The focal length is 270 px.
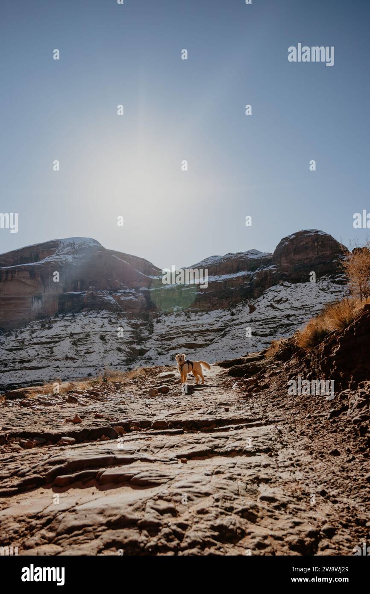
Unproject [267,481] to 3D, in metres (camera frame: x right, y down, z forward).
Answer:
(0.83, 1.86, 2.67)

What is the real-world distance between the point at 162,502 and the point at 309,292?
205 feet

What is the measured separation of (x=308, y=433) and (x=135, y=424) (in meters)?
2.97

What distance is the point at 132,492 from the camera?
95.5 inches

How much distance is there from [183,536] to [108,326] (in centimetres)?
6656

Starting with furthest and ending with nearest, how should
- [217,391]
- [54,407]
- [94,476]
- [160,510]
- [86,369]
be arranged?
[86,369], [217,391], [54,407], [94,476], [160,510]

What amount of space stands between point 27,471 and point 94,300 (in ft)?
259

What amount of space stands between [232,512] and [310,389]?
3.63m

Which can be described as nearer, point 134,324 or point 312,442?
point 312,442

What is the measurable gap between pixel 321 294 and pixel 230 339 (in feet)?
73.9

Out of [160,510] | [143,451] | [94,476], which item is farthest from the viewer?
[143,451]

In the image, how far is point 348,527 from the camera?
201 centimetres

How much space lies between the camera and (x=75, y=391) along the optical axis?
8.77 meters

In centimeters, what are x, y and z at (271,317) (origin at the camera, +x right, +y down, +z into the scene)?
(1689, 403, 5169)

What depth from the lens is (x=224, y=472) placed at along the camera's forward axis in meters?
2.80

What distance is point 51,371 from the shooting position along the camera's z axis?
44.6 meters

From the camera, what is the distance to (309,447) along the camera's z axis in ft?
11.3

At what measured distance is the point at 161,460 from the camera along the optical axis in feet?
10.5

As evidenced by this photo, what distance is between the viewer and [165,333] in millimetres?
64000

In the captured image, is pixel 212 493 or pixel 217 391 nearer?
pixel 212 493

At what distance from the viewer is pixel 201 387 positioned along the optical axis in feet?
31.0

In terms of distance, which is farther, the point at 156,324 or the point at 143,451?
the point at 156,324
